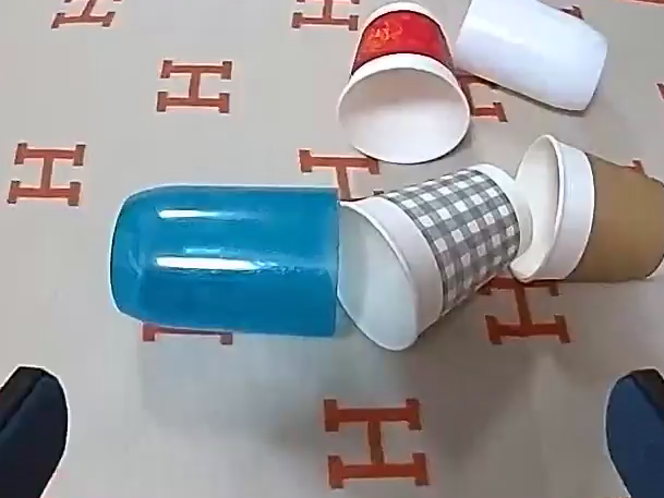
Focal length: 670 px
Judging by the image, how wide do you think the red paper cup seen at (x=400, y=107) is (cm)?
6.5 centimeters.
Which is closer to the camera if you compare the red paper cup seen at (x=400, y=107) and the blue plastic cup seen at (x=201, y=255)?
The blue plastic cup.
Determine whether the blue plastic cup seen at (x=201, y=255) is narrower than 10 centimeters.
Yes.
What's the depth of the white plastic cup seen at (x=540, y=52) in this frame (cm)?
39.0 centimeters.
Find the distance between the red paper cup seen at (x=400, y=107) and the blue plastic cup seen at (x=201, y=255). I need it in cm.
14.8 centimeters.
